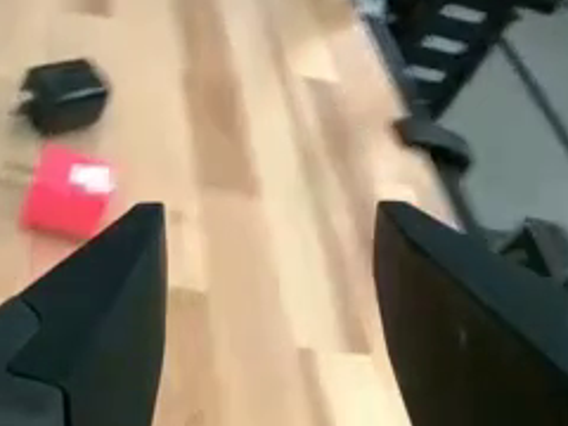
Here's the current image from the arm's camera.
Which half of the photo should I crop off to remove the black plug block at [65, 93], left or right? left
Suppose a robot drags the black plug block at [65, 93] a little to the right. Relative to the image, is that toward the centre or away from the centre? toward the centre
